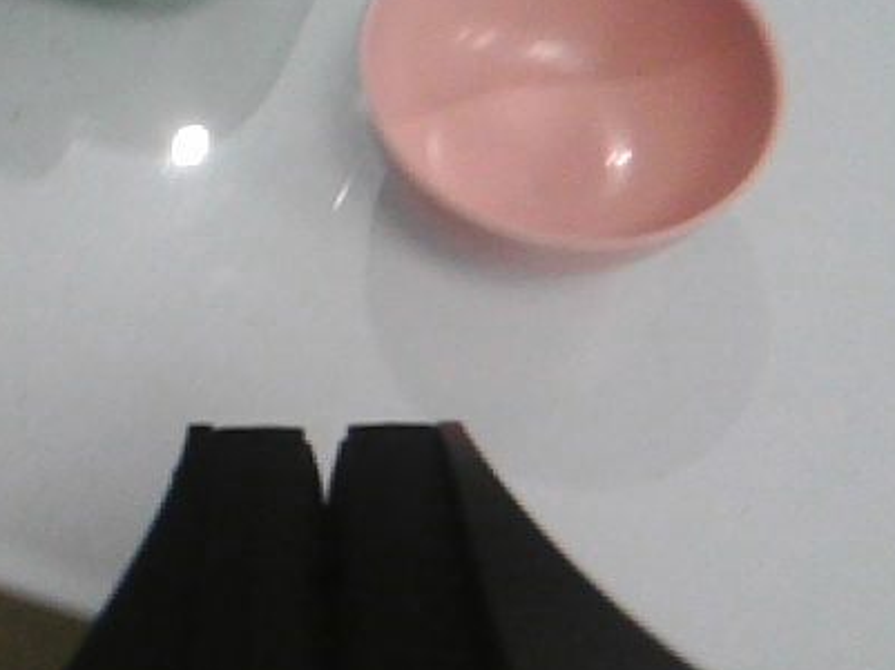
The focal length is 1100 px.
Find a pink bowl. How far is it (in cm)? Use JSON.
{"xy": [572, 79], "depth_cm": 40.6}
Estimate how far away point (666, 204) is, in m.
0.369
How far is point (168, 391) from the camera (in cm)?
35.3
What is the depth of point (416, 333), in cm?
36.8
